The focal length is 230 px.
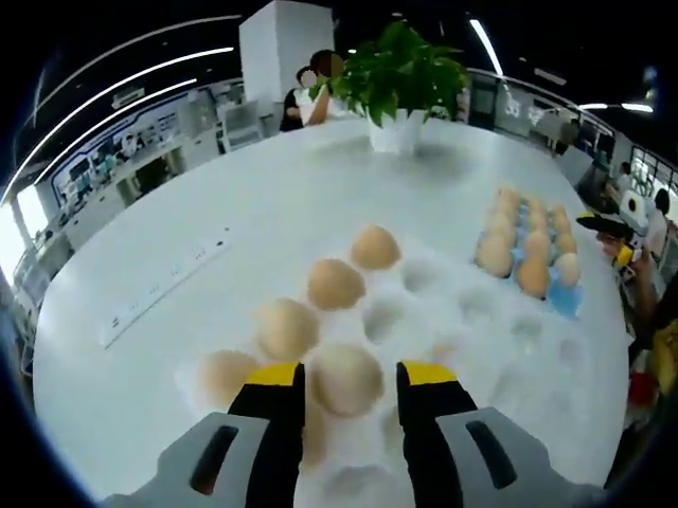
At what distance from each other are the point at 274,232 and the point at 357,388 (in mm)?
233

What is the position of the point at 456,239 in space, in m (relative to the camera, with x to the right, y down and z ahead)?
(0.139, -0.023, 0.262)

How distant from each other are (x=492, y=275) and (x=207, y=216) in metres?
0.422

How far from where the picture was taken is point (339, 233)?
0.278m

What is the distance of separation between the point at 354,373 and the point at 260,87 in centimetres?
356.9

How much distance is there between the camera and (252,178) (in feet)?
1.474

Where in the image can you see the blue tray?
(569, 304)

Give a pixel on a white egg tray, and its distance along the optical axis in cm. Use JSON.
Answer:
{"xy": [482, 318], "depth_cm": 14.3}

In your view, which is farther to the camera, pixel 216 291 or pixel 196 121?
pixel 196 121

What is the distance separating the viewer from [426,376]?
0.084 meters

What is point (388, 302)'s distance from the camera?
159mm

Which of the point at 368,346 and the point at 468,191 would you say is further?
the point at 468,191

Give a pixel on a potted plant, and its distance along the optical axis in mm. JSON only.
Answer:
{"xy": [397, 79], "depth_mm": 334}

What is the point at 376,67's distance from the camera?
318 mm

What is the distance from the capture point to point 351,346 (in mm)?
120

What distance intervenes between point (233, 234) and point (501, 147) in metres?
1.067

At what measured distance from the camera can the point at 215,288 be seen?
217 millimetres

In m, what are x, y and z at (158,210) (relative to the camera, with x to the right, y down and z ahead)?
(-0.458, -0.116, 0.396)

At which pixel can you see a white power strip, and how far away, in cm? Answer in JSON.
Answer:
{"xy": [164, 286], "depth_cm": 21.9}

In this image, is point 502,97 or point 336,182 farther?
point 502,97

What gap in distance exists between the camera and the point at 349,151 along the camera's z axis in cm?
54.6
